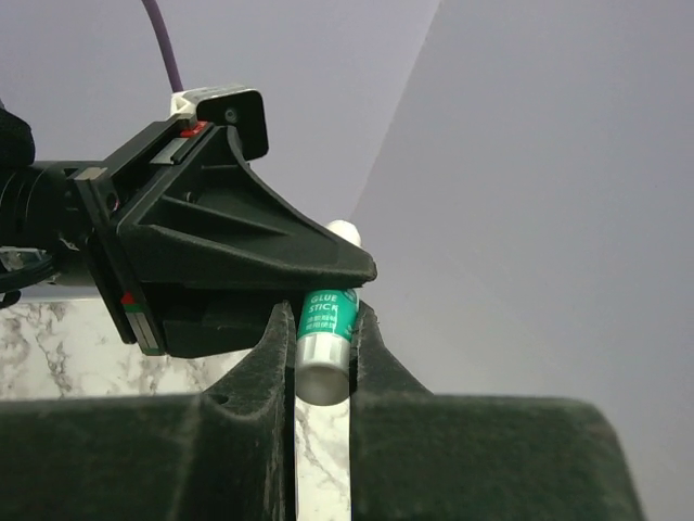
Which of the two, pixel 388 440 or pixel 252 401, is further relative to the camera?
pixel 252 401

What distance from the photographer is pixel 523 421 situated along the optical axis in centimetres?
3.2

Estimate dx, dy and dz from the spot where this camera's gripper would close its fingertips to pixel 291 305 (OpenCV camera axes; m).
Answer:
(-0.015, -0.005, 0.002)

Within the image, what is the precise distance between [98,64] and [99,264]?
488 mm

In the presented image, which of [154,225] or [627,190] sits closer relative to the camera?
[154,225]

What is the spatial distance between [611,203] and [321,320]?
497mm

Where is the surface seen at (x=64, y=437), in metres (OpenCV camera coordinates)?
(-0.022, 0.013, 0.032)

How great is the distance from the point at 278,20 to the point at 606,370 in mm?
620

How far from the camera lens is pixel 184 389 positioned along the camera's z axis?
0.583m

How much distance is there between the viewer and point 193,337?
15.9 centimetres

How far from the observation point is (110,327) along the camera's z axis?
619mm

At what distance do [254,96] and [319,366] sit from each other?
0.184 meters

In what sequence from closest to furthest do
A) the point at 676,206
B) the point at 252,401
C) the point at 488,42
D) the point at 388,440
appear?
the point at 388,440 < the point at 252,401 < the point at 676,206 < the point at 488,42

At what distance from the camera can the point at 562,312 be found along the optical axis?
1.788 feet

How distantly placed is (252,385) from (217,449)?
0.125 feet

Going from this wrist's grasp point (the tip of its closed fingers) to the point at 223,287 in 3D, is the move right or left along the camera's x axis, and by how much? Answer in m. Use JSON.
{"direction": "left", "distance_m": 0.037}

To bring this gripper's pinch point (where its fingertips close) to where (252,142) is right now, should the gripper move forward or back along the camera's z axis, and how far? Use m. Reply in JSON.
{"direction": "forward", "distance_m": 0.108}

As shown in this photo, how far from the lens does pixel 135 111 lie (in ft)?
1.837

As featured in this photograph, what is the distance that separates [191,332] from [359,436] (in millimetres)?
129

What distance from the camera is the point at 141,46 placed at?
1.702 ft

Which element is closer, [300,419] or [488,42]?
[300,419]

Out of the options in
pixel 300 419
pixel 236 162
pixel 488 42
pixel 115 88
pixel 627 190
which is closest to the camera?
pixel 300 419

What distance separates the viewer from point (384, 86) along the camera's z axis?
2.407ft

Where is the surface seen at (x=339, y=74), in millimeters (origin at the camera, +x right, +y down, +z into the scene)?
(-17, -303, 678)

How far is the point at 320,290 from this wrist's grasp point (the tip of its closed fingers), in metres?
0.014

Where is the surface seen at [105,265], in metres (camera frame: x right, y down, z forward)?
(-0.086, 0.001, 0.148)

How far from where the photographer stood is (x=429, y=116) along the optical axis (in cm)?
71.9
